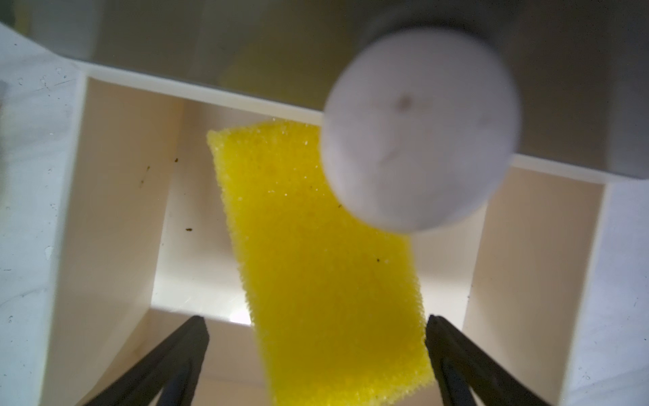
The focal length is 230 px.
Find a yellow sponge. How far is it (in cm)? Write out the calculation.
Location: (330, 276)
Endpoints: (242, 281), (408, 241)
Apparent span = √((408 - 242)² + (281 - 241)²) = 171 px
Physical span ≈ 6.8 cm
Depth = focal length × physical span / apparent span = 230 × 6.8 / 171 = 9.1 cm
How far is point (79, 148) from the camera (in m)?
0.08
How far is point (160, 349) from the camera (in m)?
0.07
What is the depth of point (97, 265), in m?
0.09
